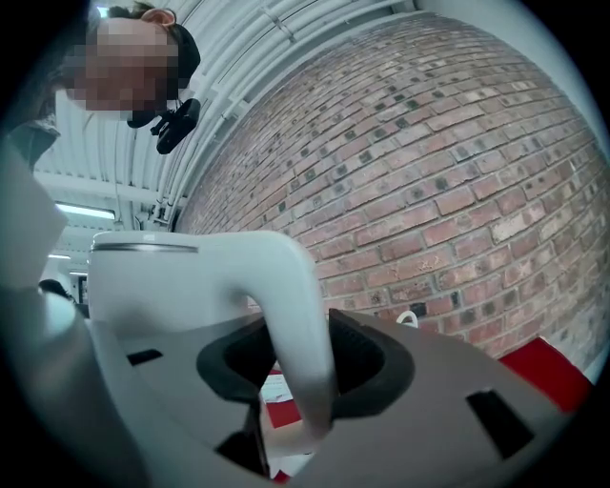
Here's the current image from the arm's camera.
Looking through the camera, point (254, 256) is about 3.1 inches away.
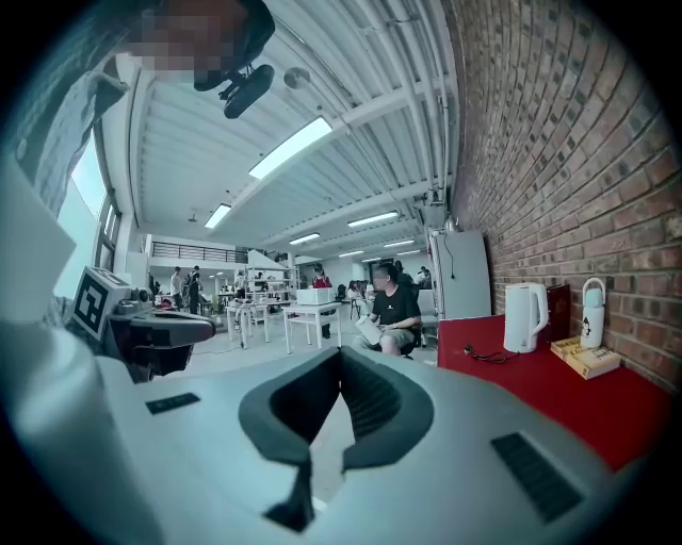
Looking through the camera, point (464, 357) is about 19.4 inches away.
